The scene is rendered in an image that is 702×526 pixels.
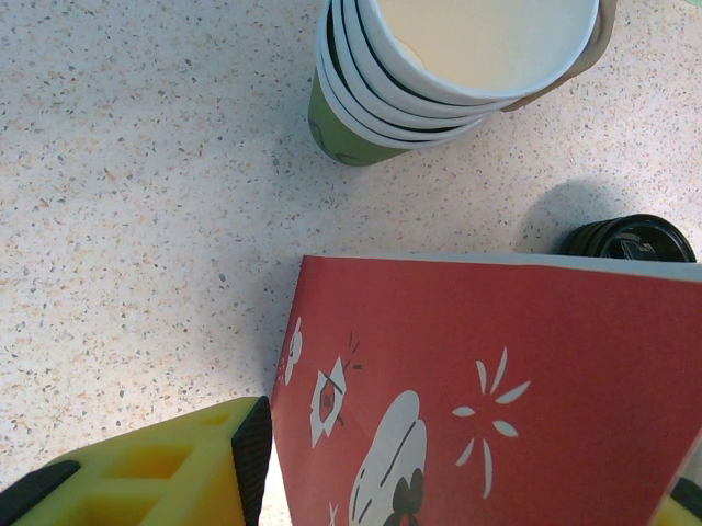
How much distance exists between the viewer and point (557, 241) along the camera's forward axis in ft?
1.145

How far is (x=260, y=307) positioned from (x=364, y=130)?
5.73 inches

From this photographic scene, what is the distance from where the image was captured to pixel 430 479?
83 millimetres

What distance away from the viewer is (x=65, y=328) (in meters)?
0.259

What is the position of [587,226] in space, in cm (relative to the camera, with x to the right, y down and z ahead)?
(18.1, -2.8, 32.4)

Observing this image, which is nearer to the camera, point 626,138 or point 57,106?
point 57,106

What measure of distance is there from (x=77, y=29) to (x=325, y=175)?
0.577 ft

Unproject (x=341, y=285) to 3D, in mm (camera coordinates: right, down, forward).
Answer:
(-4, 9, 175)

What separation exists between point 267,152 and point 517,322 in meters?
0.250

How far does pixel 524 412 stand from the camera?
2.48 inches

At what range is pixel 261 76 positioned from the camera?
0.943 feet

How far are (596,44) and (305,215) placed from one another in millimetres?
200

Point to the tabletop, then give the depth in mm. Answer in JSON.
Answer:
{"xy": [132, 197], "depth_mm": 268}

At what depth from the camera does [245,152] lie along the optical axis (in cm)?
28.5

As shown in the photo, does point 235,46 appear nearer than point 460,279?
No

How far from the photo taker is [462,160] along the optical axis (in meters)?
0.326

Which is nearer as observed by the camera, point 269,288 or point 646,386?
point 646,386

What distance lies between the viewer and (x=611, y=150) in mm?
361
